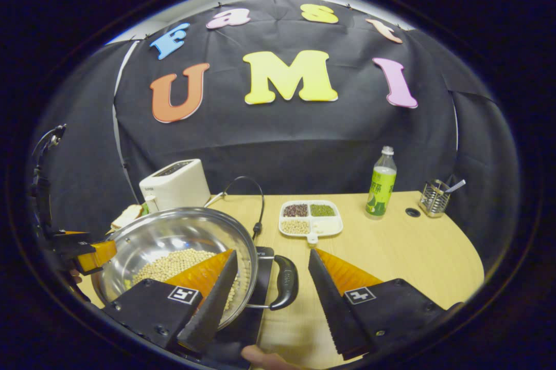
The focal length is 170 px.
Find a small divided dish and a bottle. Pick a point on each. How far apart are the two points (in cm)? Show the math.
Small divided dish: pixel (324, 225), depth ≈ 38.2 cm
Bottle: pixel (384, 176), depth ≈ 33.0 cm
Offset in the image plane ≈ 19.4 cm
Depth offset = 38.2 - 33.0 = 5.2 cm
Total distance = sqrt(offset in the image plane^2 + depth offset^2) = sqrt(19.4^2 + 5.2^2) = 20.1 cm
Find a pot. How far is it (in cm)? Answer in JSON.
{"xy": [178, 229], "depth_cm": 26.1}
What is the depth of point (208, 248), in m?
0.253
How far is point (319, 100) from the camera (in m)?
0.524
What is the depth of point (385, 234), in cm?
32.5
